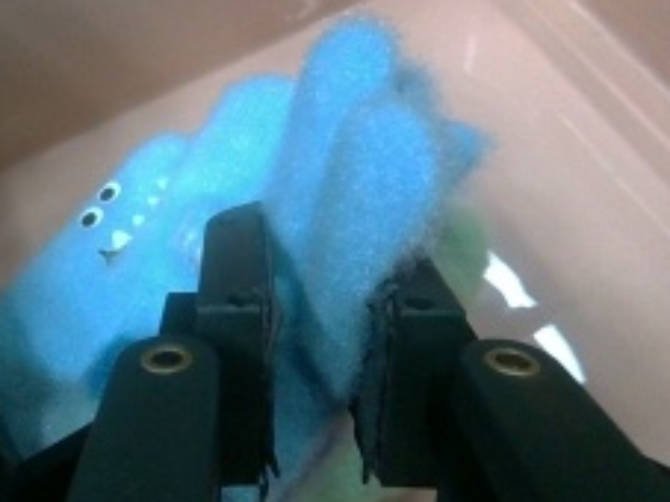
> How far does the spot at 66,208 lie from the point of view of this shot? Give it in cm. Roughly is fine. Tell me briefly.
It's roughly 19 centimetres from the lens.
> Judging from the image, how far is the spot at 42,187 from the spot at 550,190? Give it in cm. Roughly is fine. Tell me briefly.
They're about 16 centimetres apart.
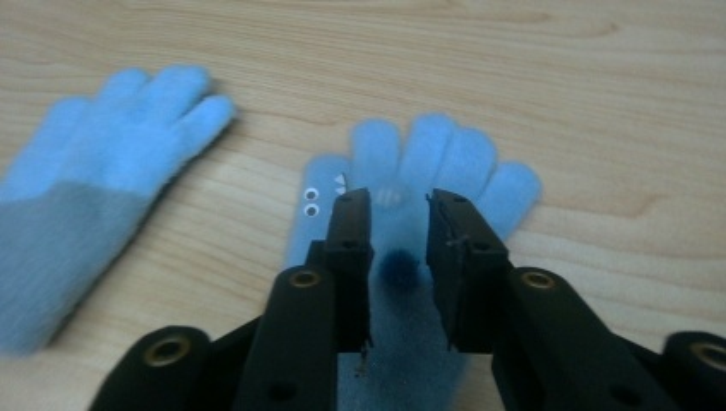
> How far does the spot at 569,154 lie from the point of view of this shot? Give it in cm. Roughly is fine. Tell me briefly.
It's roughly 15 centimetres from the lens.
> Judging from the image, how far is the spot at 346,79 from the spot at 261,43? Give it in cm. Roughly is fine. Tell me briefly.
They're about 5 centimetres apart.
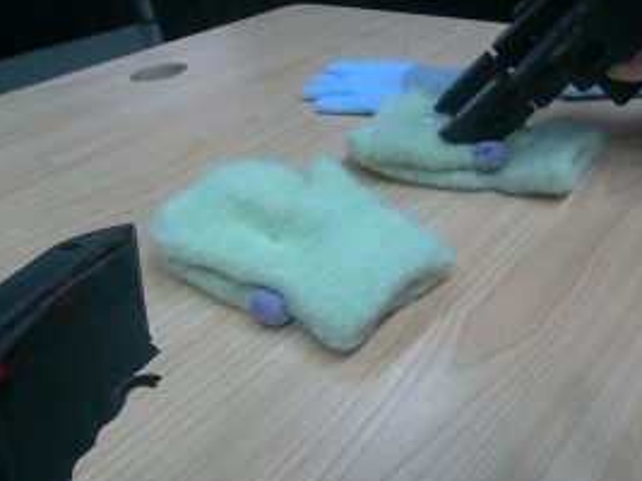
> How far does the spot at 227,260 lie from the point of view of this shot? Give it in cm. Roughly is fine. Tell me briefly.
It's roughly 19 centimetres from the lens.
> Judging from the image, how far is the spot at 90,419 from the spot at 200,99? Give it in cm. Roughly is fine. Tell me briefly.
They're about 35 centimetres apart.
